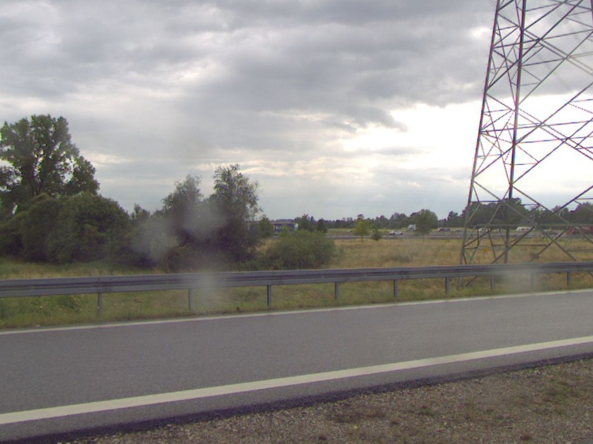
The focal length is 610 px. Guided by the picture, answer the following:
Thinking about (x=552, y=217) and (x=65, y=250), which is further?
(x=65, y=250)

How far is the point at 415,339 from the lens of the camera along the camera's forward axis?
8521 millimetres

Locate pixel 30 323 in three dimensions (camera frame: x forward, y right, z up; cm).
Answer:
(1005, -456, -167)

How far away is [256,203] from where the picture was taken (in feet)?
200

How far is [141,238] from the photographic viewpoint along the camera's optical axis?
60773 millimetres

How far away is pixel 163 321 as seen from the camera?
11.8 m

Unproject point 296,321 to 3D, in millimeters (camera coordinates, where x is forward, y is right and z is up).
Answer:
(10346, -35, -1606)

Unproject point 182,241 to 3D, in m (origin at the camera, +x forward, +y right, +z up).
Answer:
(51.46, -9.81, -1.61)

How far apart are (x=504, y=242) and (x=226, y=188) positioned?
86.3 ft

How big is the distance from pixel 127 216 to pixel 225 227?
23101mm

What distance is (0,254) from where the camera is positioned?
70.2 meters

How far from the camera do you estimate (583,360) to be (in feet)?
25.1

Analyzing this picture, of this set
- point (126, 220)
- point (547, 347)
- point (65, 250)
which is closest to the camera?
point (547, 347)

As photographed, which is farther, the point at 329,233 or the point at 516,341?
the point at 329,233

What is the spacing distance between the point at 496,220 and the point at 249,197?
77.6 ft

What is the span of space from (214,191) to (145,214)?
7.42 metres

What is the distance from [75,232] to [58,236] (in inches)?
114

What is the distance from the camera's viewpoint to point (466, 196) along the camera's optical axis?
45121 mm

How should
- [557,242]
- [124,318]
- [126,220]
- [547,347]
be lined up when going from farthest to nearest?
[126,220], [557,242], [124,318], [547,347]

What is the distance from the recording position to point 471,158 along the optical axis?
148 feet

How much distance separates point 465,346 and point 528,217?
1466 inches

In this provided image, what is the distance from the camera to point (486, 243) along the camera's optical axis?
145 ft

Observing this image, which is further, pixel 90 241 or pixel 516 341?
pixel 90 241
